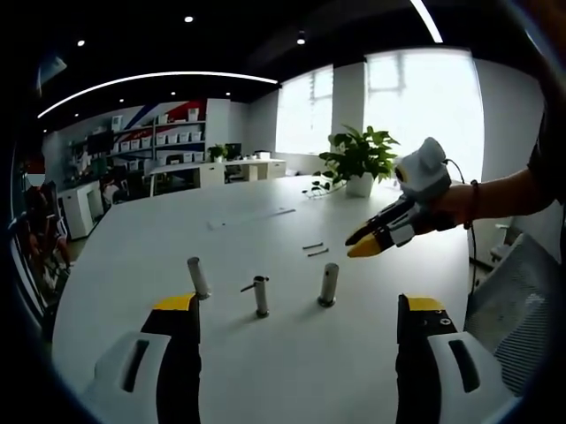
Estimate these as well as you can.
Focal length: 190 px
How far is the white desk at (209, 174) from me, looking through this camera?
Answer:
around 106.4 inches
